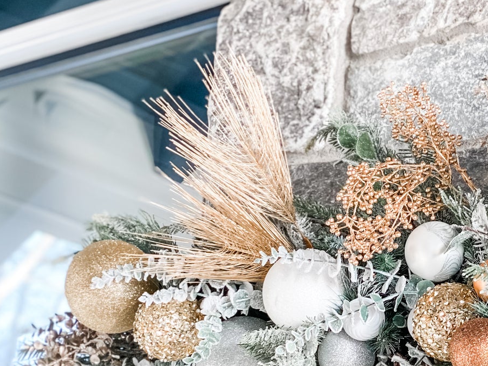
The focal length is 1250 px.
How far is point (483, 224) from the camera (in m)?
1.77
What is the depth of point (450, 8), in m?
2.30
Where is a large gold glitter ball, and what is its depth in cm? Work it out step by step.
Location: (109, 297)
Edges: (104, 239), (106, 332)
Span in pixels = sqrt((106 - 104)^2 + (332 - 239)^2) = 93 px
Physical span: about 15.1 cm
Depth = focal length * physical span / span in pixels = 1250 * 15.1 / 93 = 203.0 cm
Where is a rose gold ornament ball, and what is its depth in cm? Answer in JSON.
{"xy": [482, 350], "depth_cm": 169.9}
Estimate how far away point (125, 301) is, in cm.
201.0
